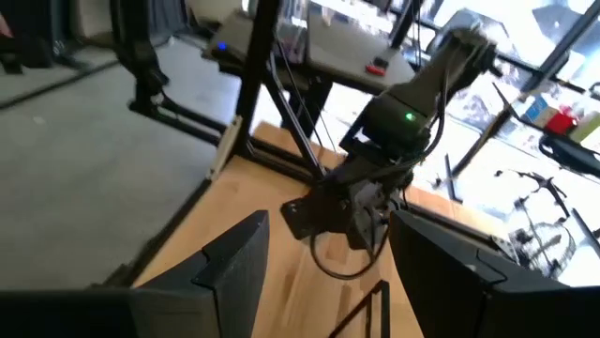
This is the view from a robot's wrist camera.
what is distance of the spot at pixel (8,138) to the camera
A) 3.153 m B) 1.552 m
B
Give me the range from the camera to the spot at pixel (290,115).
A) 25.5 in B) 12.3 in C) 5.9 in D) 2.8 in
A
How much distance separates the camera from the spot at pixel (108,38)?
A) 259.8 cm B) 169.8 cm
A
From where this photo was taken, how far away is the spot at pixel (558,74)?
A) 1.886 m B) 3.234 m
B
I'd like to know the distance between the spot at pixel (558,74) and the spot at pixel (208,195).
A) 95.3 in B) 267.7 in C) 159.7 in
C
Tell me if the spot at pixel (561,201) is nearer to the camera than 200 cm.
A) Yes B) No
B
